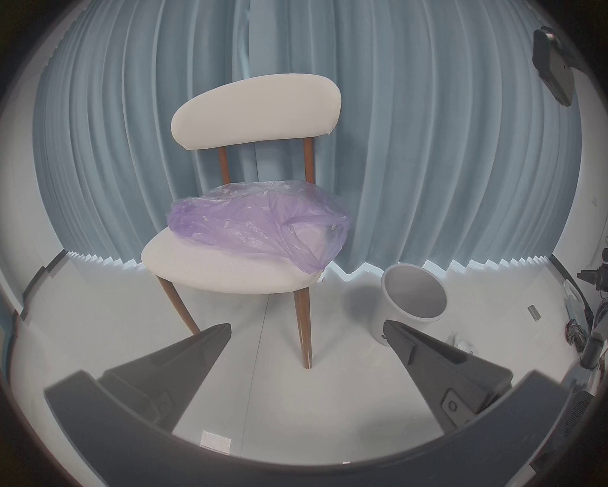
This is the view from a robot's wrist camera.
From the look of it, the spot at (385,227) is 68.5 centimeters from the camera.
From the look of it, the spot at (407,200) is 57.1 centimeters from the camera.
From the look of it, the spot at (347,357) is 48.0 centimeters from the camera.
From the look of it, the spot at (270,169) is 56.5 centimeters from the camera.
